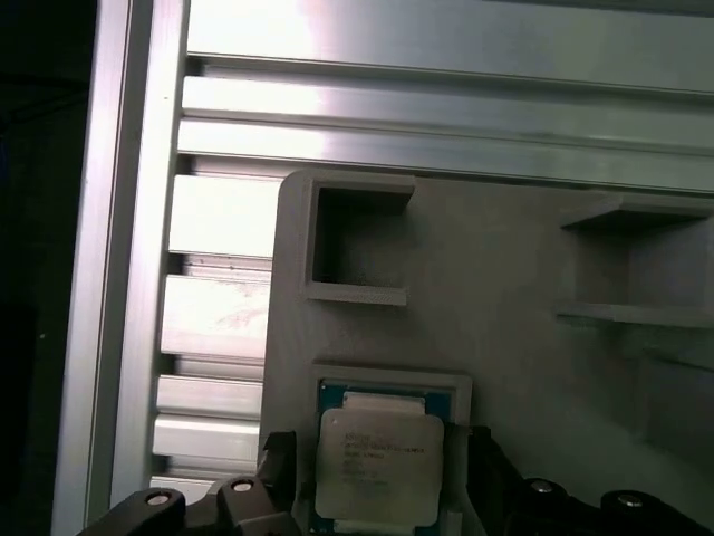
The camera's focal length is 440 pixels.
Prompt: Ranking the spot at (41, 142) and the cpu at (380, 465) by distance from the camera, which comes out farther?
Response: the spot at (41, 142)

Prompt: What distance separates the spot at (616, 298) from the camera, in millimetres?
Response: roughly 167 mm

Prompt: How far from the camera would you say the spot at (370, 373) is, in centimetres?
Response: roughly 15.7 cm

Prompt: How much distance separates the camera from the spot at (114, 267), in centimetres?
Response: roughly 17.6 cm

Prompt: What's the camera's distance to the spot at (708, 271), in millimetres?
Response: roughly 129 mm

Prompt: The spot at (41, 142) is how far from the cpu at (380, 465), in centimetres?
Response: roughly 117.8 cm

